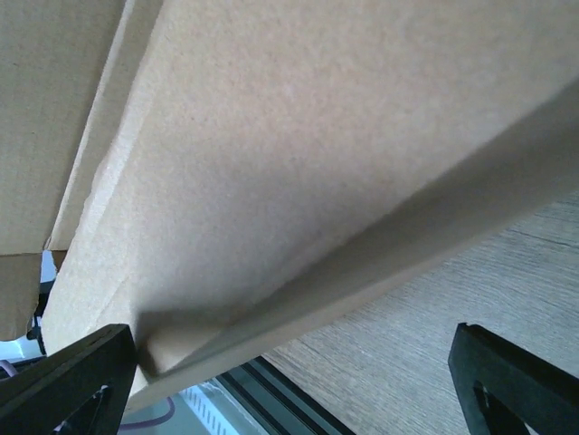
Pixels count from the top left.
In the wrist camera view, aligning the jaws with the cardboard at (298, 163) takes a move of 0 cm to the right and 5 cm up.
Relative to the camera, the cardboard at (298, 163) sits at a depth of 7 cm.
